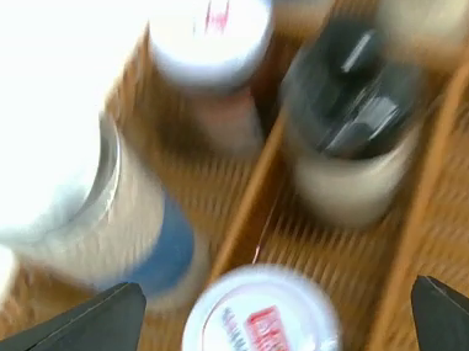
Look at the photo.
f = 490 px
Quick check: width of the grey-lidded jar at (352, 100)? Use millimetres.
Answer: 58 mm
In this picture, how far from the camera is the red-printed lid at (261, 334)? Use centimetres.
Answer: 18.9 cm
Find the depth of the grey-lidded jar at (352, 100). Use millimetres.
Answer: 195 mm
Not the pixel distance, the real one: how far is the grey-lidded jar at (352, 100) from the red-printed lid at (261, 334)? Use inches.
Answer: 3.9 in
